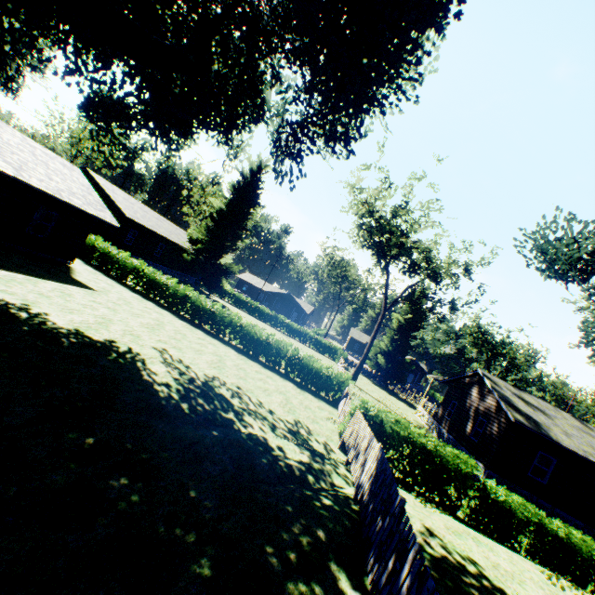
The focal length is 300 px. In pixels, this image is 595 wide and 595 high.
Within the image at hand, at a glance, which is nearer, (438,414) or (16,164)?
(16,164)

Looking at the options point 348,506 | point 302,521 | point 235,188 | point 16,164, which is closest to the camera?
point 302,521

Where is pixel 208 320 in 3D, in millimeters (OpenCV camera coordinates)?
(-6141, 1576, 20578)

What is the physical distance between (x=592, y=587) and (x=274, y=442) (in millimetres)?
13068

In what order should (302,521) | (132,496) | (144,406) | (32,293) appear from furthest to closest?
1. (32,293)
2. (144,406)
3. (302,521)
4. (132,496)

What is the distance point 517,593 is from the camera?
6008 millimetres

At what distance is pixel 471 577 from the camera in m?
5.87

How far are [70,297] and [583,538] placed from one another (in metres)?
21.9

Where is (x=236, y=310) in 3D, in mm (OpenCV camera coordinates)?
(-8795, 1813, 42969)

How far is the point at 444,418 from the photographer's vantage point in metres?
25.6

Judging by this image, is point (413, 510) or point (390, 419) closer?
point (413, 510)

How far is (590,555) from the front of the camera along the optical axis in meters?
10.5

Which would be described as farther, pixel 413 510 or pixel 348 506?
pixel 413 510

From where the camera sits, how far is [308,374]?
1930 cm

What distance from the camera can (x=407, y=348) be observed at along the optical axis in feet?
144

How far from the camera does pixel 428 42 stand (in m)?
12.9

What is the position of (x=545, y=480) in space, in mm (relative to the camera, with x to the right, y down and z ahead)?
(14509, 10698, 17422)

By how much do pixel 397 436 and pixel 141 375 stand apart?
414 inches

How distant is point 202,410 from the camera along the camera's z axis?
9.48 meters

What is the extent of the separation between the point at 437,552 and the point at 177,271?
134ft

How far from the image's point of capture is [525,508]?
10.9 meters

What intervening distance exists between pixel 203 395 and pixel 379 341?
3791 cm

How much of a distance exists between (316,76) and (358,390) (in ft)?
83.0
